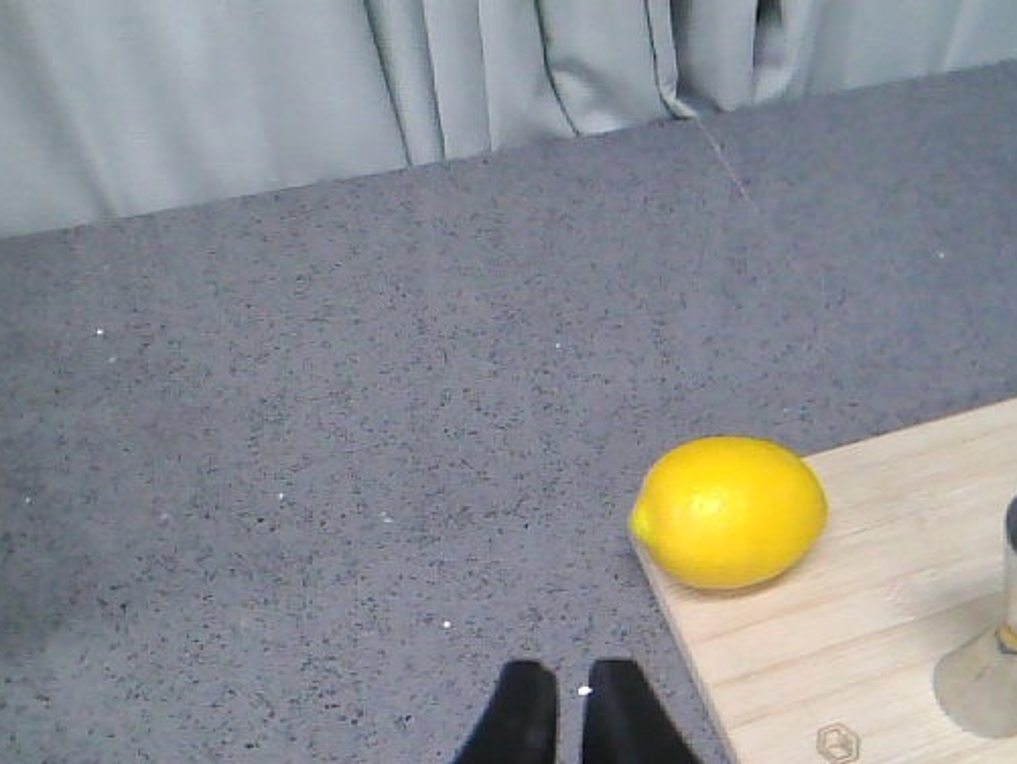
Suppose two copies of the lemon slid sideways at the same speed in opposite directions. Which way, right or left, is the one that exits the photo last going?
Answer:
left
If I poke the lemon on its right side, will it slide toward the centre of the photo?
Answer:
yes
